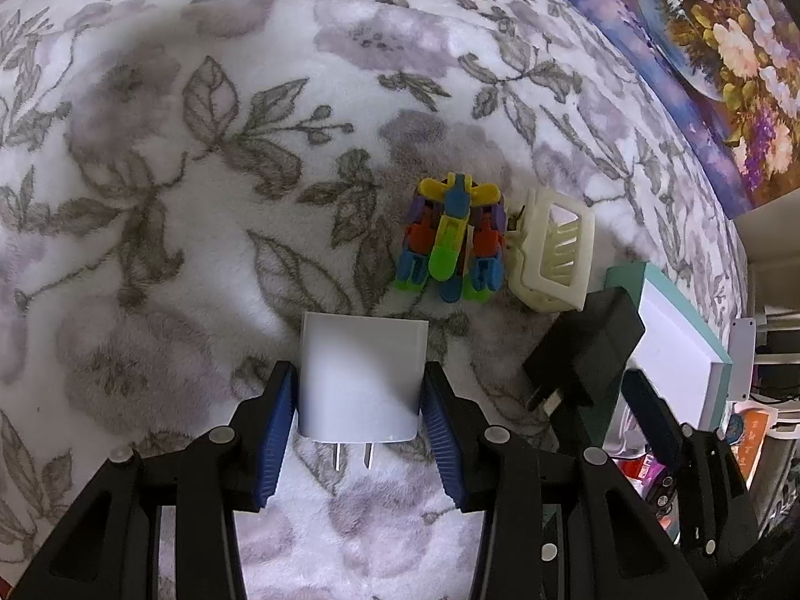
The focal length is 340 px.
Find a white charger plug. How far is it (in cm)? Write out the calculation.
Position in the image: (360, 366)
Opposite edges: (299, 388), (419, 397)
Apparent size = sqrt((419 - 299)**2 + (397 - 388)**2) = 120 px
Real size ~ 3.9 cm
Depth = focal length * real size / apparent size = 340 * 3.9 / 120 = 11.1 cm
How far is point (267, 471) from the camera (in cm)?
7.2
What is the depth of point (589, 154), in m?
0.173
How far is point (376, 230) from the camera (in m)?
0.136
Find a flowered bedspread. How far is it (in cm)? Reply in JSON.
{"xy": [176, 121], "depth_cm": 11.9}
